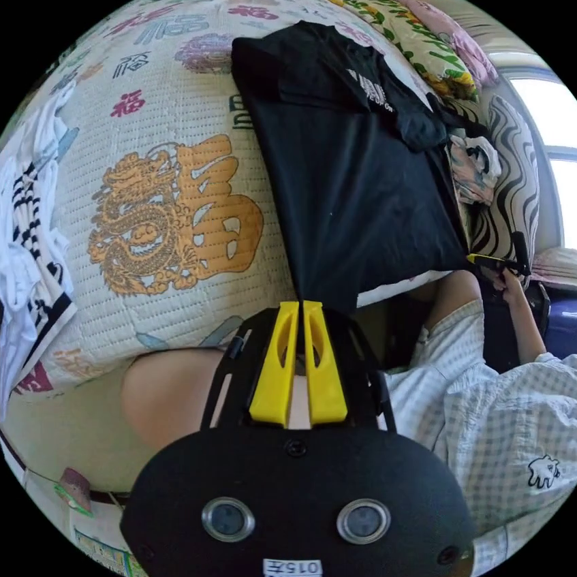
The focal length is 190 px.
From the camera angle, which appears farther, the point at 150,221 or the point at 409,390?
the point at 409,390

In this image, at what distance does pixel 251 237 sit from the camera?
206 millimetres

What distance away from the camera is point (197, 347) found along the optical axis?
0.196 m

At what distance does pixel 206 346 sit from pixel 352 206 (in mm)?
267

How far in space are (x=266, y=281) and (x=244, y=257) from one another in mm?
38

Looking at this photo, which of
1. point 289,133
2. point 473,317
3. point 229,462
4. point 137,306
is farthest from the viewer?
point 473,317

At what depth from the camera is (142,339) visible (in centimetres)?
15.7

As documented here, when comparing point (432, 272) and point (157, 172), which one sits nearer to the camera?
point (157, 172)

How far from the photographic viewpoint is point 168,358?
0.557ft

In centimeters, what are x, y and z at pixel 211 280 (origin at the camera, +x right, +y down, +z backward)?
(-8.0, -0.9, -19.0)

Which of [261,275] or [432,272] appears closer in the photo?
[261,275]

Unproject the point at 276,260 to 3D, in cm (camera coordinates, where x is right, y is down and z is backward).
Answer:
(-1.4, -3.3, -22.3)

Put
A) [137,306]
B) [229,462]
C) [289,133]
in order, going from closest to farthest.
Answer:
1. [229,462]
2. [137,306]
3. [289,133]

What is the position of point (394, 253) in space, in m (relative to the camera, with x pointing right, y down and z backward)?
(0.186, -0.063, -0.304)

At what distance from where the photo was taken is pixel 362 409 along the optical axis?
57 mm

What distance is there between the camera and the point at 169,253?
0.169 metres

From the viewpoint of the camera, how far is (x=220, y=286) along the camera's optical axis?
0.641 ft

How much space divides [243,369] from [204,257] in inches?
5.64

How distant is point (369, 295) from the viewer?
0.317 metres

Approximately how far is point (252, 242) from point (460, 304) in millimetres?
558

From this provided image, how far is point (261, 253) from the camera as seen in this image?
21.3 cm

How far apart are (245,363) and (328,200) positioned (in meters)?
0.221

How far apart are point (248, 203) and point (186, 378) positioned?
19.4 cm
